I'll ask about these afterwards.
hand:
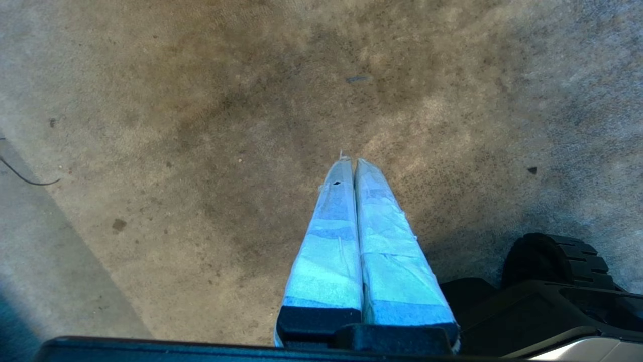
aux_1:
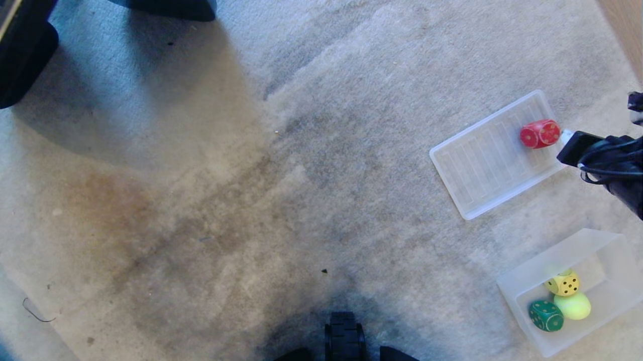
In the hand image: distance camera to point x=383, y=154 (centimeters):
47.3
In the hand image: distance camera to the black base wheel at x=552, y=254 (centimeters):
42.3
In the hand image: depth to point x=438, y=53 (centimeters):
43.0
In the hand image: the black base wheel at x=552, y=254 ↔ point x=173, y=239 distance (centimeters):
55.4
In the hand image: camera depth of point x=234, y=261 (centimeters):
53.2
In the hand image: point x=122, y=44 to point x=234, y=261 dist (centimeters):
35.2
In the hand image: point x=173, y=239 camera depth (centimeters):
52.3
